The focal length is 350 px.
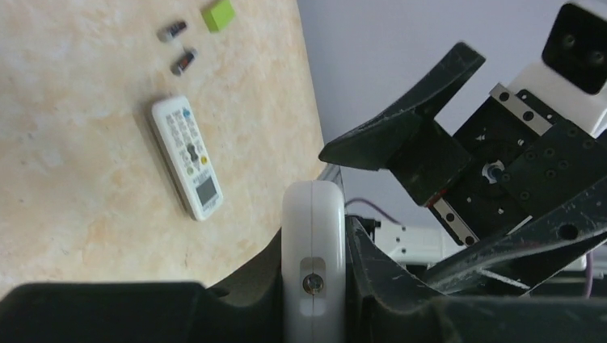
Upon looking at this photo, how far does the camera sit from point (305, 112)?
2.354ft

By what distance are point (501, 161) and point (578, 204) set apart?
6.4 centimetres

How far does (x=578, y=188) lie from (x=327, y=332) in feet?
0.57

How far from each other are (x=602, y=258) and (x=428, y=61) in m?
0.61

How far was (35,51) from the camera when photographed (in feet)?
0.86

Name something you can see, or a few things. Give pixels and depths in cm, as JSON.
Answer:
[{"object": "green block", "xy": [217, 14], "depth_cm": 44.0}]

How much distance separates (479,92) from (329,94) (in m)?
0.32

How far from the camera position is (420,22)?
26.99 inches

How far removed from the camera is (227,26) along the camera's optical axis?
1.566 ft

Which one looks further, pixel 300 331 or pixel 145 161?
pixel 145 161

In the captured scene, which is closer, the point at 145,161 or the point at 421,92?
the point at 421,92

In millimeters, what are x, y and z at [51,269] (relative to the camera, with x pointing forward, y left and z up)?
(261, 184, -72)

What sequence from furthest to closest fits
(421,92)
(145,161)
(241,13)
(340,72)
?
1. (340,72)
2. (241,13)
3. (145,161)
4. (421,92)

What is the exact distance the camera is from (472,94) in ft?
2.31

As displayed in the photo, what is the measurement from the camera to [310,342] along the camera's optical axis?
8.2cm

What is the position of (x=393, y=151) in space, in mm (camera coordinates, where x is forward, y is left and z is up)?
(246, -64, 14)

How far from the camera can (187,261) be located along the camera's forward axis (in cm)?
39.0

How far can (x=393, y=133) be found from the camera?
0.751ft
